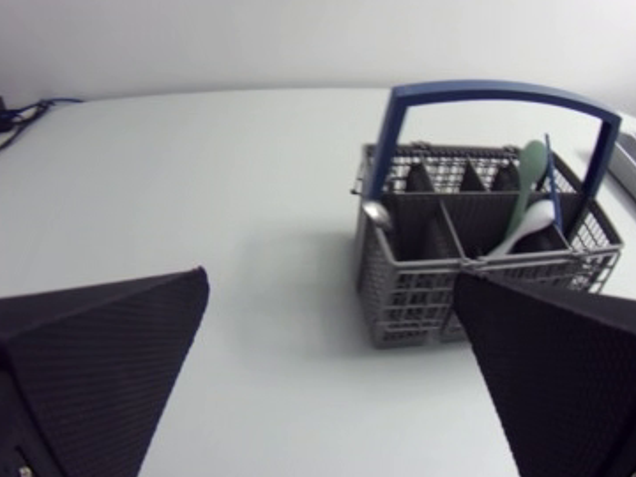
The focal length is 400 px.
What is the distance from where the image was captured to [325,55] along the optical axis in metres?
0.68

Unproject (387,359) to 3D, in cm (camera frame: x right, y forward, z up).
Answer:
(6.0, 33.7, -10.7)

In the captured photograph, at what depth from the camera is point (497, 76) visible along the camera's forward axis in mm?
741

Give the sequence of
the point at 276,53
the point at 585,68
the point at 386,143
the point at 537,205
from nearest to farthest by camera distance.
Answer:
the point at 386,143 < the point at 537,205 < the point at 276,53 < the point at 585,68

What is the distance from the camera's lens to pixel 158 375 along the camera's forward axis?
81 mm

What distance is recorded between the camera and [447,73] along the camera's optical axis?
728 millimetres

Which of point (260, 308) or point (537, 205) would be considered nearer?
point (537, 205)

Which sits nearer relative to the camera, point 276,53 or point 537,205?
point 537,205

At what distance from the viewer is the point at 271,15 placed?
0.61 metres

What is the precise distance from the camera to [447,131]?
24.31 inches

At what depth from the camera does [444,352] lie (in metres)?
0.34

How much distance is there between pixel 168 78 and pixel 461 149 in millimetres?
567

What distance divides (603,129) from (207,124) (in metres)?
0.55

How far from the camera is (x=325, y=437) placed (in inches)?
11.25

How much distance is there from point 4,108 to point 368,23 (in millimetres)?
748

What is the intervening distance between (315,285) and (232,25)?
495 millimetres

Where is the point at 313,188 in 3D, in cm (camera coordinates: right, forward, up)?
(-0.6, 50.1, 6.3)

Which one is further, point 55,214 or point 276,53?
point 276,53

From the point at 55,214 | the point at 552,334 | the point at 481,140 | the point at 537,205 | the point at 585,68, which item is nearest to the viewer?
the point at 552,334

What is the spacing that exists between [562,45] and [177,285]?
0.94 metres

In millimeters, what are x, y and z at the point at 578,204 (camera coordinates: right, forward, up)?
(250, 326, 25)

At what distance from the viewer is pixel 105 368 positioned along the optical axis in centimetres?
6.3

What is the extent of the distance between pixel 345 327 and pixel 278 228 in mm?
145
